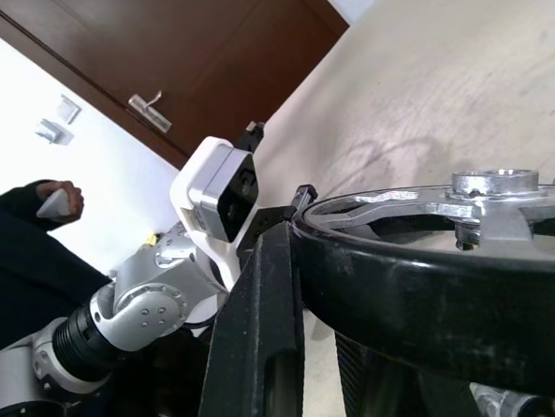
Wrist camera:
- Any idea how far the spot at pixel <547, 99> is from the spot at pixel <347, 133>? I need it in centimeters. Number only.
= 22.5
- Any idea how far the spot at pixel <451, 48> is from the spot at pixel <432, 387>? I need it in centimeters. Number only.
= 38.9
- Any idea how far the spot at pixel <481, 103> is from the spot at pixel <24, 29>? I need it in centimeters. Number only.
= 143.2
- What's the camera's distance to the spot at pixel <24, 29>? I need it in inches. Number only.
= 46.7
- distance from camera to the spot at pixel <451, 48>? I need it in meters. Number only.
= 0.366
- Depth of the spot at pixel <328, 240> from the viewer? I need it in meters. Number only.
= 0.066
